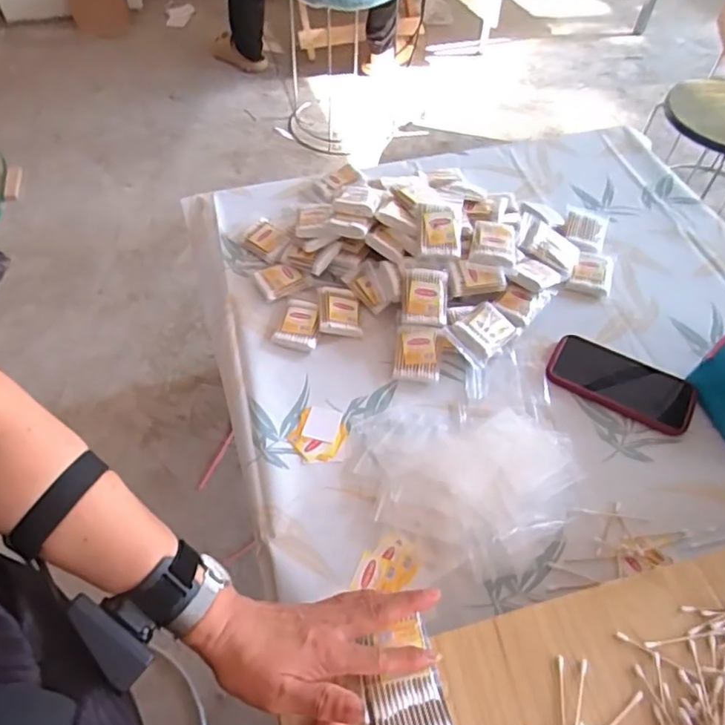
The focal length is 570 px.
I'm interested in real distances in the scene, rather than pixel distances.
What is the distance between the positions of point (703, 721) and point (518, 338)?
44.4 cm

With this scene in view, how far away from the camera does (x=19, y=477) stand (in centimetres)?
37.3

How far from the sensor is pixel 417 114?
210.3 centimetres

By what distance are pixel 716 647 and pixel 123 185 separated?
5.827ft

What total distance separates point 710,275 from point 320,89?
163.8 centimetres

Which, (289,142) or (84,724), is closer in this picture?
(84,724)

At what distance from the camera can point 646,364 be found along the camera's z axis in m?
0.725

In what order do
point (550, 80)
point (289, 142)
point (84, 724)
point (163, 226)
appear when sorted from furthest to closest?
point (550, 80)
point (289, 142)
point (163, 226)
point (84, 724)

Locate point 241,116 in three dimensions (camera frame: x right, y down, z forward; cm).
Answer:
(-40.8, -83.0, 191.7)

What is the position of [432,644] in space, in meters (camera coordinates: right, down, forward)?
(0.059, 0.237, 0.479)

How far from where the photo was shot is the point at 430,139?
1898 millimetres

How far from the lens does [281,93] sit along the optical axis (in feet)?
6.566

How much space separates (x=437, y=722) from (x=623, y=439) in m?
0.391

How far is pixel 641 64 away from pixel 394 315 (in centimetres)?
228.4

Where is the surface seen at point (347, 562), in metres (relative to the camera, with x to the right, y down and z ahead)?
(-0.015, 0.204, 0.581)

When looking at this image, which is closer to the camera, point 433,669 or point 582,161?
point 433,669

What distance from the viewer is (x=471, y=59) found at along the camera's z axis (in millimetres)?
2206

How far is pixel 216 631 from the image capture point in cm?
41.8

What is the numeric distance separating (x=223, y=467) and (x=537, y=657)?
81.5 centimetres

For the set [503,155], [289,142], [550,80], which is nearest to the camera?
[503,155]

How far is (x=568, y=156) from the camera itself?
101.6cm

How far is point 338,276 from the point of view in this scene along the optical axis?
784mm

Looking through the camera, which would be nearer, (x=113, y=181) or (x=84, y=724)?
(x=84, y=724)
